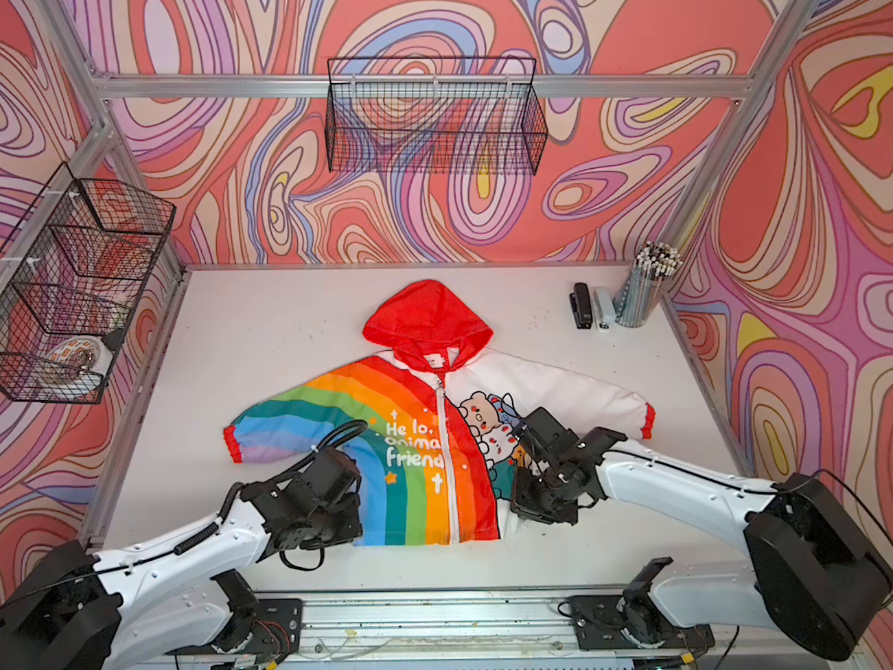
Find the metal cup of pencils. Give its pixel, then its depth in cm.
(635, 295), 104.7 cm
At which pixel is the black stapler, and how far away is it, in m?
(580, 299), 1.114 m
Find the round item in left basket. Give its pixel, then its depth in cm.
(79, 361), 72.0 cm
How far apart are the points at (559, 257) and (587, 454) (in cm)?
72.0
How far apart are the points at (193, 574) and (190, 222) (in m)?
0.861
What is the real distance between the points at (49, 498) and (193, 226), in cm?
62.1
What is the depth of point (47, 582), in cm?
43.3
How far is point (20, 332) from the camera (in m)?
0.710
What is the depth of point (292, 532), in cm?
60.5
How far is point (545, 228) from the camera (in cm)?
118.5
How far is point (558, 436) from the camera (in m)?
0.704
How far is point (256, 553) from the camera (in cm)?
57.5
